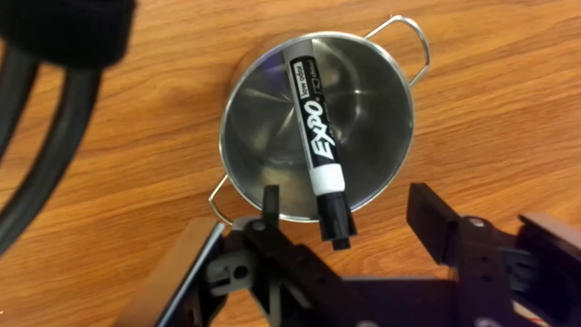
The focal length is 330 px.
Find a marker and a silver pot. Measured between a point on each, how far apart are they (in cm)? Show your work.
Marker: pixel (319, 143), depth ~ 16.2 cm
Silver pot: pixel (368, 93), depth ~ 19.4 cm
Offset in the image plane ~ 4.4 cm
Depth offset = 19.4 - 16.2 = 3.2 cm
Straight-line distance = sqrt(offset in the image plane**2 + depth offset**2) = sqrt(4.4**2 + 3.2**2) = 5.4 cm
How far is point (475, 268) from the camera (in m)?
0.090
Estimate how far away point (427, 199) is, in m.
0.146
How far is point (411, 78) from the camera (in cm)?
23.1
